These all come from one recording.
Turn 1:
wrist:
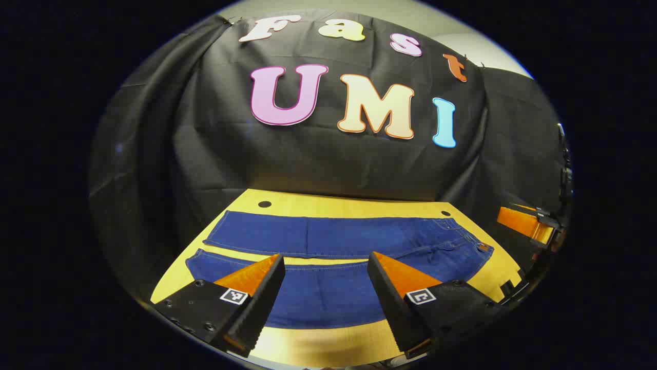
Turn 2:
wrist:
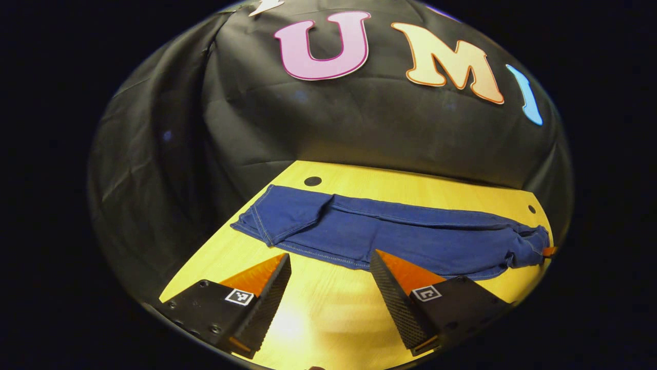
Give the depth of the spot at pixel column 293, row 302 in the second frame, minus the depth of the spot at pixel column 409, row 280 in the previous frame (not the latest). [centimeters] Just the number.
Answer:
11.2
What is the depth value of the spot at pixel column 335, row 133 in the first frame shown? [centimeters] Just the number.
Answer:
58.9
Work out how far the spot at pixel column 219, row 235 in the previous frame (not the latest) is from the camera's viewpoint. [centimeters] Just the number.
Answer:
37.0
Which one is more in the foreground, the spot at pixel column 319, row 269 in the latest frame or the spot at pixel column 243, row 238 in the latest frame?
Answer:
spot at pixel column 319, row 269 in the latest frame
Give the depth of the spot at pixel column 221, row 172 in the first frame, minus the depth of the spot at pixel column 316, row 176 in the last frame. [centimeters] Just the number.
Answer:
9.1
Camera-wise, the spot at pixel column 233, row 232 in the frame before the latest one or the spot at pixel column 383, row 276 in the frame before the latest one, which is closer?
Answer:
spot at pixel column 383, row 276 in the frame before the latest one
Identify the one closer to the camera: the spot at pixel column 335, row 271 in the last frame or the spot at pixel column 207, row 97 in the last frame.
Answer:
spot at pixel column 335, row 271 in the last frame
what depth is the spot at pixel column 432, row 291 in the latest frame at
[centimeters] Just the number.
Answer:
5.9
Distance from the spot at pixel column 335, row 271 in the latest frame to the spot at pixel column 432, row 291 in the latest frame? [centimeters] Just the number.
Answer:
21.8
